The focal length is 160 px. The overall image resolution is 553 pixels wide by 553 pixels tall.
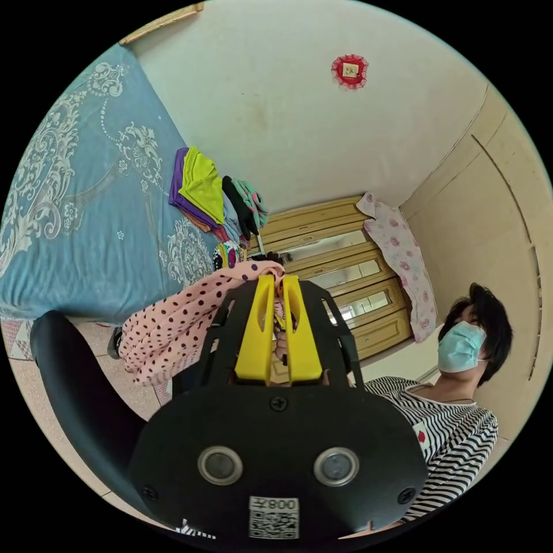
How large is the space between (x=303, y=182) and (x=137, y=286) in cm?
184.9

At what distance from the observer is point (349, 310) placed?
1850mm

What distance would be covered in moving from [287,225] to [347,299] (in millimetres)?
1202

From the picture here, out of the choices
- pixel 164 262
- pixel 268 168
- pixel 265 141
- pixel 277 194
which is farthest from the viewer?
pixel 277 194

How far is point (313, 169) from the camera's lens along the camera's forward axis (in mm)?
1450

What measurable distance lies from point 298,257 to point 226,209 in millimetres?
1192

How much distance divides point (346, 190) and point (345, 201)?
0.151 meters

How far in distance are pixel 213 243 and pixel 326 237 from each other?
141.6cm

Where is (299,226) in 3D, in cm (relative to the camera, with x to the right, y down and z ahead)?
(27.3, -71.8, 201.1)

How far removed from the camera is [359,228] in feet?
6.343

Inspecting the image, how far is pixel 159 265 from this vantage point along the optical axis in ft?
1.572

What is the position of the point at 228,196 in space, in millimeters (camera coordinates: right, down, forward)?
(-360, -616, 1041)

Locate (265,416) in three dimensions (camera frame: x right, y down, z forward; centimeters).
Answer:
(-0.4, 4.5, 4.3)

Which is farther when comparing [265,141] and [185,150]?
[265,141]

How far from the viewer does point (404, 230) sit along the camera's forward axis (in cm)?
186.8

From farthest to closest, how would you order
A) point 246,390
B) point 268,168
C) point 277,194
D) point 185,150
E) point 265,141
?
point 277,194, point 268,168, point 265,141, point 185,150, point 246,390

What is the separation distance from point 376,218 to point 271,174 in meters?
1.544

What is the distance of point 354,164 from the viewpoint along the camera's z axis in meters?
1.417

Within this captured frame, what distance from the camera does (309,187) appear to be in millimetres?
1736

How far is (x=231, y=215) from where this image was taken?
1.040 metres

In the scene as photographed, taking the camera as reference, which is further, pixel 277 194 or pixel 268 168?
pixel 277 194

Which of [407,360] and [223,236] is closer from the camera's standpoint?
[223,236]

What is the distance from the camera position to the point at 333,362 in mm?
65
